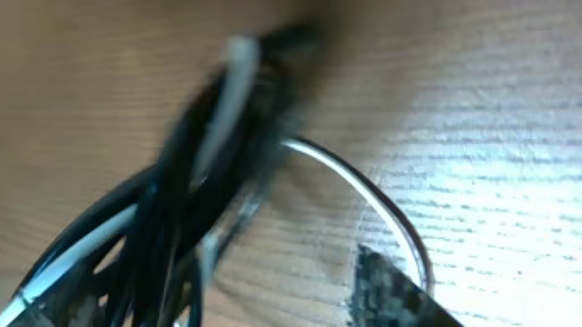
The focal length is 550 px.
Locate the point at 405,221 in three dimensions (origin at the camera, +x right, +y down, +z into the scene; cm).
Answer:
(3.7, 1.9, 19.2)

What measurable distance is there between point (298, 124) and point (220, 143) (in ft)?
0.096

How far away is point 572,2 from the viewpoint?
0.487ft

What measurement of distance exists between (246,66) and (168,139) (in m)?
0.058

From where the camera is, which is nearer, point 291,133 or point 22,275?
point 291,133

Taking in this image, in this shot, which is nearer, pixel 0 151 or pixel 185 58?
pixel 185 58

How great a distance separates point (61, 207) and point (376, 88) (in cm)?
20.4

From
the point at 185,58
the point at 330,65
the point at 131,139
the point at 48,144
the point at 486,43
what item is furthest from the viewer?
the point at 48,144

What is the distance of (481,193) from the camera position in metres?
0.176

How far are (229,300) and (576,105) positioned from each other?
0.158 metres

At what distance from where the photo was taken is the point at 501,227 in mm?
176

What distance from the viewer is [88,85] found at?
260 mm

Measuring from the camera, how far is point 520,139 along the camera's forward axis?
16.6 cm

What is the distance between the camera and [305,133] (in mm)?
202

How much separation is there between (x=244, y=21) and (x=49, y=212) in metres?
0.186

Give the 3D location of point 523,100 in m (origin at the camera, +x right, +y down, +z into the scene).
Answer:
(0.064, -0.018, 0.162)

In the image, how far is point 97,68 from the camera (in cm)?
25.2

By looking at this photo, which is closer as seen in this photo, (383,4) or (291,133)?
(383,4)

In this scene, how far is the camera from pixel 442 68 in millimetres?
170

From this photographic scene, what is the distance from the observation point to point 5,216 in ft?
1.119

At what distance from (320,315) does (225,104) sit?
0.091 meters

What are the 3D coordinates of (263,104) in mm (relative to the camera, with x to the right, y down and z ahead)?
(-11, -22, 206)

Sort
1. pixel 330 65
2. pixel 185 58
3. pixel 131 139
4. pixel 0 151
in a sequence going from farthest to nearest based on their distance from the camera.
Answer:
pixel 0 151 → pixel 131 139 → pixel 185 58 → pixel 330 65
